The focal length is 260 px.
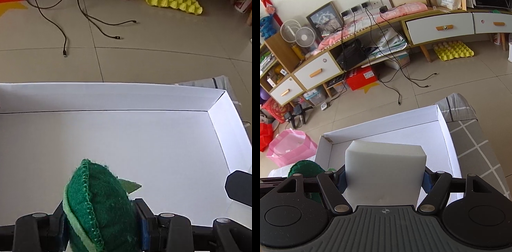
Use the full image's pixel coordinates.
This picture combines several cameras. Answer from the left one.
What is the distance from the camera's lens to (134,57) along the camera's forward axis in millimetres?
851

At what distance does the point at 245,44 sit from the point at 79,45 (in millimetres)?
861

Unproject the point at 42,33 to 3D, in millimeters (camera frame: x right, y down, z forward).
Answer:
(-279, -322, 804)

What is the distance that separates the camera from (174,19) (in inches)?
42.22

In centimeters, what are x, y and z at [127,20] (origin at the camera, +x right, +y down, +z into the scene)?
(1.2, -42.0, 96.2)

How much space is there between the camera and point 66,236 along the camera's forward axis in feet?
0.337

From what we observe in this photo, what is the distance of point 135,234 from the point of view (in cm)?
11.1

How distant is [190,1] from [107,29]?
565 millimetres

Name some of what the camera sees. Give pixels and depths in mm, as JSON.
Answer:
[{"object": "green felt toy", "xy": [102, 217], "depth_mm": 103}]

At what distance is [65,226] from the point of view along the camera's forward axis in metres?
0.103

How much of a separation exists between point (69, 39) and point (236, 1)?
1248 millimetres

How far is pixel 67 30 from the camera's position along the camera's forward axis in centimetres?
84.0

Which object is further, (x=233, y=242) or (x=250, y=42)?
(x=250, y=42)

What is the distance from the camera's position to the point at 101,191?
0.373ft

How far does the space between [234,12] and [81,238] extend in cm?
164.6

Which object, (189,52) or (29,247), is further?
(189,52)

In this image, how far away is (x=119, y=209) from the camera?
11.1 cm

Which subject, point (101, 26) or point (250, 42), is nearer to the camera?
point (101, 26)
